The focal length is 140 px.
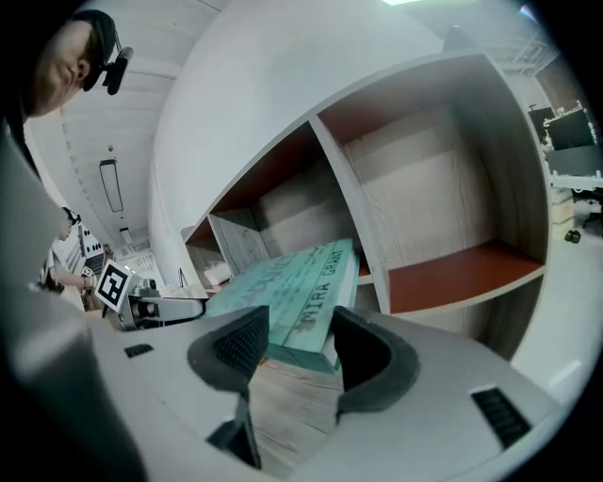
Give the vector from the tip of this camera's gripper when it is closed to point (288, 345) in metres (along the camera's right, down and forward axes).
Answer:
(-0.002, 0.021, -0.021)

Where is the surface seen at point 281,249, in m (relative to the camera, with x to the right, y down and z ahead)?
(-0.056, 0.029, 0.395)

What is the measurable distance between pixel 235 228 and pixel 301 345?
1.117 feet

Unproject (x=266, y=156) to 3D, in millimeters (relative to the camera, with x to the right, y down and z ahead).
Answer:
(-53, -124, 191)

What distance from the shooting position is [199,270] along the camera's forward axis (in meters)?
0.494

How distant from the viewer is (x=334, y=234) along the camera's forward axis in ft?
1.006

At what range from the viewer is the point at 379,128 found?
7.76 inches

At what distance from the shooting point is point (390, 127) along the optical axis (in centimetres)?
18.8

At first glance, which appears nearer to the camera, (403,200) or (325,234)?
(403,200)

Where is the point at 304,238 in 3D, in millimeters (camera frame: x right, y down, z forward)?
(8, -3, 347)

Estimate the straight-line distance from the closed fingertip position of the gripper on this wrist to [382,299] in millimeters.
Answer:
124

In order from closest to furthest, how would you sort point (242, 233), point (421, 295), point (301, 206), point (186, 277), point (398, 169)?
1. point (421, 295)
2. point (398, 169)
3. point (301, 206)
4. point (242, 233)
5. point (186, 277)

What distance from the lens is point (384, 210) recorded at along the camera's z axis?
24.0 cm

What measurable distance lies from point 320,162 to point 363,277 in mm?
239

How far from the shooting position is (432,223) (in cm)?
20.1

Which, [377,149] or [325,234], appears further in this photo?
[325,234]

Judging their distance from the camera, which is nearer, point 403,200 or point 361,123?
point 361,123

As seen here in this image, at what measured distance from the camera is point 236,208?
0.365m

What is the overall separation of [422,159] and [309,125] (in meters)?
0.200

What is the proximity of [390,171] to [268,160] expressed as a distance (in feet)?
0.691

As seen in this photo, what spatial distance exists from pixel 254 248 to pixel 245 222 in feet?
0.254

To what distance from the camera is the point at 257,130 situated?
0.320 meters

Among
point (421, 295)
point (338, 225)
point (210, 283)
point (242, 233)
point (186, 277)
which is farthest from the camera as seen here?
point (186, 277)

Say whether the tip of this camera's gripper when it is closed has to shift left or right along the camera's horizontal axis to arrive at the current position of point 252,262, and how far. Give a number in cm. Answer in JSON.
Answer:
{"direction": "left", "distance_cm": 12.7}

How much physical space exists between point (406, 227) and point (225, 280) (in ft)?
1.896

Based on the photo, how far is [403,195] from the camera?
216 millimetres

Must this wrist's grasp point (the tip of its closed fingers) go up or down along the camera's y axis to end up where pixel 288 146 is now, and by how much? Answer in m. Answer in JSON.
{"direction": "up", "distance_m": 0.190}
